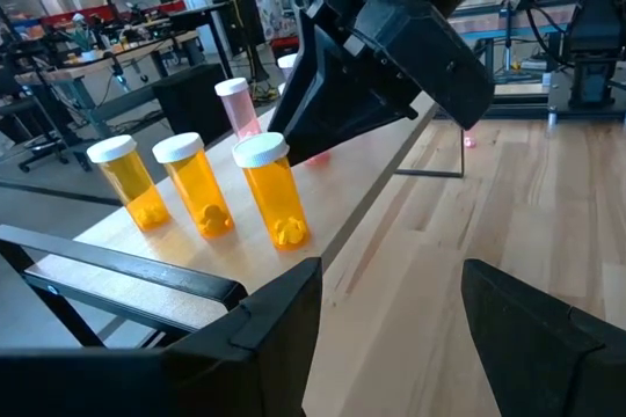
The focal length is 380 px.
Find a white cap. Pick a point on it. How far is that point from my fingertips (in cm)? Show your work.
Where the fingertips would meet: pixel (399, 277), depth ≈ 11.0 cm
White cap: pixel (261, 150), depth ≈ 18.5 cm
Ahead = object depth - fingertip depth = 18.5 - 11.0 = 7.5 cm
Right of the fingertips ≈ -6.1 cm
Down from the fingertips ≈ -4.9 cm
Distance = sqrt(ahead^2 + right^2 + down^2) = sqrt(7.5^2 + (-6.1)^2 + (-4.9)^2) = 10.8 cm
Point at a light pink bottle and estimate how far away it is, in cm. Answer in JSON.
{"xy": [232, 88], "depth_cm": 31.3}
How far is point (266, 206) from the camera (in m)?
0.201
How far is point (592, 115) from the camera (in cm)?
59.0
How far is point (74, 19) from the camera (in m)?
2.964
